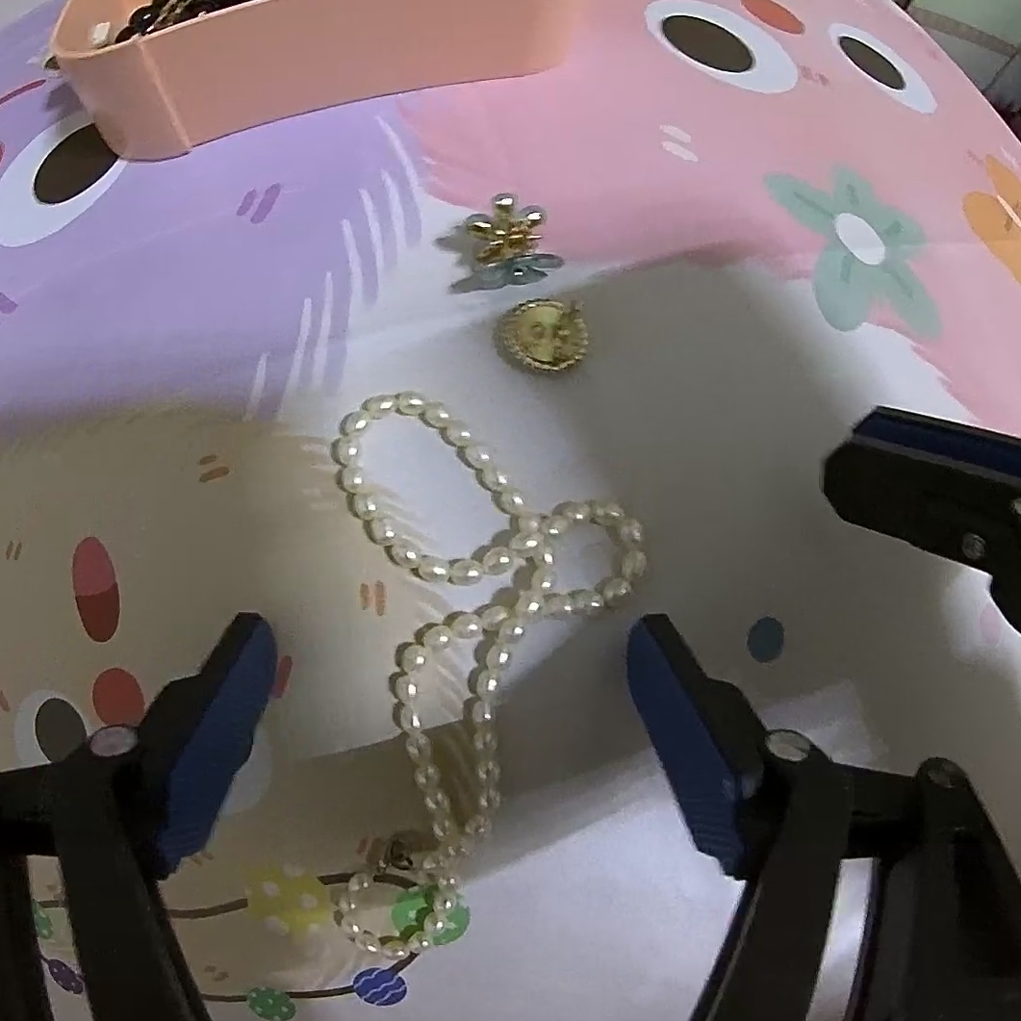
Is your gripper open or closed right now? It is open.
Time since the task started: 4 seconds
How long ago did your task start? 4 seconds ago
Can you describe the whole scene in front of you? A string of white pearl-like beads lies in loose loops on a fabric printed with cartoon faces, flowers and decorated eggs. Beyond it are a flower-shaped ornament and a round gold one, with a peach-pink container holding some items at the top left. Black gripper fingers with blue pads reach in from the lower left and lower right, and another black and blue part is at the right edge.
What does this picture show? It shows a pearl necklace and two small gold ornaments lying on a colourful cartoon-print cloth, with black and blue gripper fingers in the foreground.
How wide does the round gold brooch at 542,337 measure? around 0.023 m
